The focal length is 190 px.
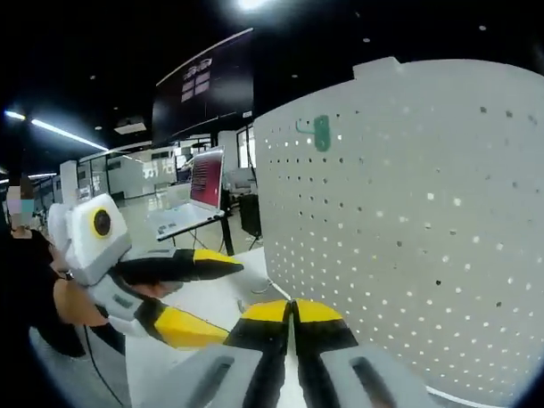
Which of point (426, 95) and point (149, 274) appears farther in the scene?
point (149, 274)

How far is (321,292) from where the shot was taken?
0.268 m

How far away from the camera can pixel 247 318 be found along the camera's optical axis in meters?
0.076

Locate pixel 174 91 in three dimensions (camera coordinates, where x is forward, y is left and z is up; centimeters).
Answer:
(62.4, 42.8, 48.2)

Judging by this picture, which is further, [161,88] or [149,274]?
[161,88]

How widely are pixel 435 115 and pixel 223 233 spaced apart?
0.854m

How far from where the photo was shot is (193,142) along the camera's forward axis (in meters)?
5.706

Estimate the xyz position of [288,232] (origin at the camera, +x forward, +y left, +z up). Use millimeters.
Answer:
(321, -28, -50)

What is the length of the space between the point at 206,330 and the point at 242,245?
241.3 cm

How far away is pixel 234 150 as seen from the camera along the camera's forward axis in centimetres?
581.9

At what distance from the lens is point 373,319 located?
0.184 metres

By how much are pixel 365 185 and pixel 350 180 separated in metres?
0.019

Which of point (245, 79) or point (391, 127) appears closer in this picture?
point (391, 127)

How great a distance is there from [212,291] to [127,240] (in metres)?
0.305

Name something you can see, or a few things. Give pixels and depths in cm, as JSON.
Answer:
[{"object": "laptop", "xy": [206, 175], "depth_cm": 73.4}, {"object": "mounted hook", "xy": [321, 133], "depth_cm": 21.5}, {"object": "pegboard", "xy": [420, 242], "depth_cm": 13.0}]

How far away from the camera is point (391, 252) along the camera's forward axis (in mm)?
158

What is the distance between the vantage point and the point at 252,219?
8.528ft

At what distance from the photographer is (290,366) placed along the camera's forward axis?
20.5 cm
